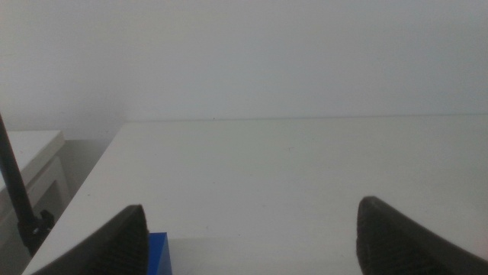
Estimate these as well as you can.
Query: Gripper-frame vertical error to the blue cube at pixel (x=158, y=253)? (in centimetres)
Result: 11.7 centimeters down
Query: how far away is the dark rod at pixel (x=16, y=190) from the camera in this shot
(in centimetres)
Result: roughly 42.7 centimeters
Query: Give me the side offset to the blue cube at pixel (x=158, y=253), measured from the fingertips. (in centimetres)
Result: 7.3 centimeters to the left
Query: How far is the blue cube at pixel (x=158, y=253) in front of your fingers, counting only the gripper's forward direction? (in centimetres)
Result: roughly 13.0 centimeters
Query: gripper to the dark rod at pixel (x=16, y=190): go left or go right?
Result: left
